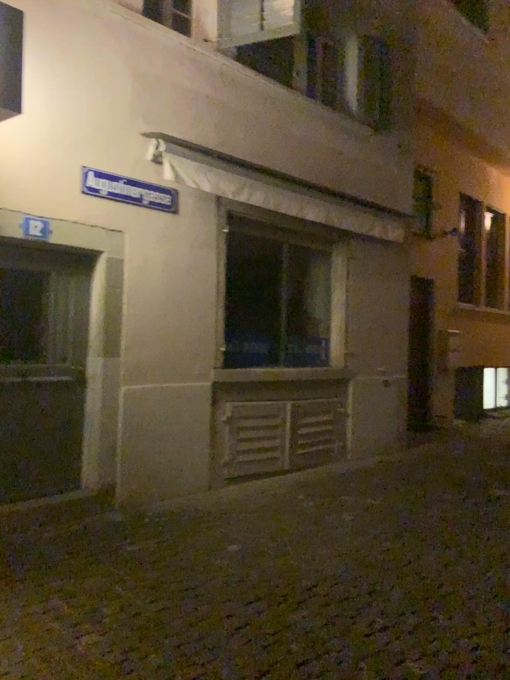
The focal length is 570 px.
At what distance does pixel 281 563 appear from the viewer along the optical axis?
12.2 feet

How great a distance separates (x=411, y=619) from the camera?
311cm

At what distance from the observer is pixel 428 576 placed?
3.66 m

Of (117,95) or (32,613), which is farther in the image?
(117,95)

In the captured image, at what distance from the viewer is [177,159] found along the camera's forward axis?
487 cm

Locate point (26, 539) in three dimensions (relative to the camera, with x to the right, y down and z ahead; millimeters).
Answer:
(-1538, 1398, 3848)

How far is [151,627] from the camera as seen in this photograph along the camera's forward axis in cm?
290

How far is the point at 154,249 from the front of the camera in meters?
4.90

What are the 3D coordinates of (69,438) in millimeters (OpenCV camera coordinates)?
(-1472, 842, 4531)

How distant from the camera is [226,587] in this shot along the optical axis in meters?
3.36

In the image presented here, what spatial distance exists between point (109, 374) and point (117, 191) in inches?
59.1

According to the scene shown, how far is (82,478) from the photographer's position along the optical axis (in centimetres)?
455

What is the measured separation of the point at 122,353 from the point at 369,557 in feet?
8.15

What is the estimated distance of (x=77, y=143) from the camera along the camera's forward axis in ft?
14.4

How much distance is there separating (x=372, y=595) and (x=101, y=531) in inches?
75.8

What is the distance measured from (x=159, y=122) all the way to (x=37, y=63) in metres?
1.13

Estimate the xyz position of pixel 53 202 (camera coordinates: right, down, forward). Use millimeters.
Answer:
(-1515, -986, 4293)

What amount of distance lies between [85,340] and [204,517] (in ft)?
5.57

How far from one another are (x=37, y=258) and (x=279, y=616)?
3.05 m
